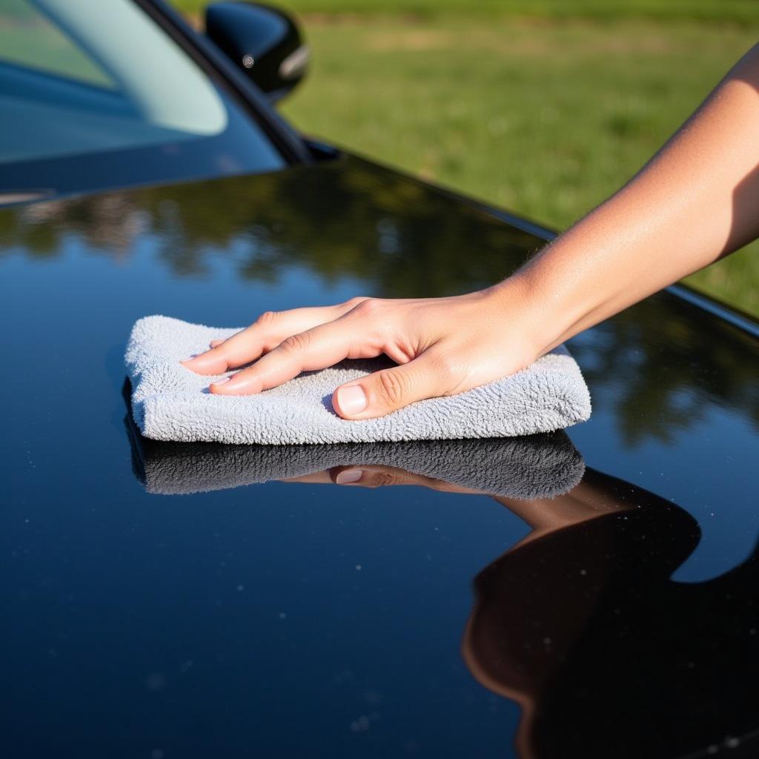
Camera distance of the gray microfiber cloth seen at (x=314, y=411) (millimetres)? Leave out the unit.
743
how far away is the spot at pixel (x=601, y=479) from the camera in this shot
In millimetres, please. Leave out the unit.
728
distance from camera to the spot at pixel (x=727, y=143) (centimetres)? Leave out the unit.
82.2
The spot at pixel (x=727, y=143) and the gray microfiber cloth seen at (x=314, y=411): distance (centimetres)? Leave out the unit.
26.9
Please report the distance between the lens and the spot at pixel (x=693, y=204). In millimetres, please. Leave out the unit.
823
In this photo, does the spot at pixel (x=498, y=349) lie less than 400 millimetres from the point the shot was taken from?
no
